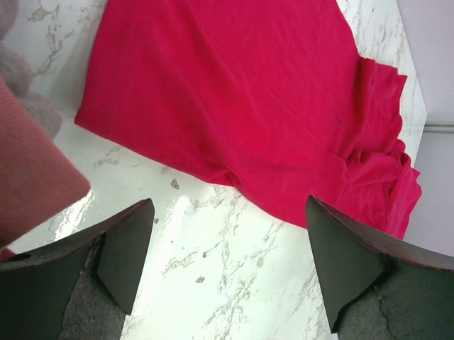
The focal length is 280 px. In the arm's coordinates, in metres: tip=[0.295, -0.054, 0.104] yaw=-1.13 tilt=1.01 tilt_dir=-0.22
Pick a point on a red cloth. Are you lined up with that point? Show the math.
Red cloth: at (254, 95)
Where the gripper would land if lowered vertically: (144, 183)
Gap right in the image ≈ 0.121 m
Gap up in the image ≈ 0.076 m
Image right, in the arm's axes = (cos(yaw), sin(yaw)) = (cos(-1.13), sin(-1.13)) = (0.427, -0.904)
Image up, in the arm's axes = (-sin(yaw), cos(yaw)) = (0.904, 0.427)
Move = gap right × image right + gap up × image up = 0.121 × (0.427, -0.904) + 0.076 × (0.904, 0.427) = (0.120, -0.077) m
New position = tip + move = (0.295, -0.054) + (0.120, -0.077) = (0.415, -0.131) m
Length of the move = √(0.120² + (-0.077)²) = 0.143 m
Lined up (within 0.02 m)? 0.143 ≥ 0.02, so no
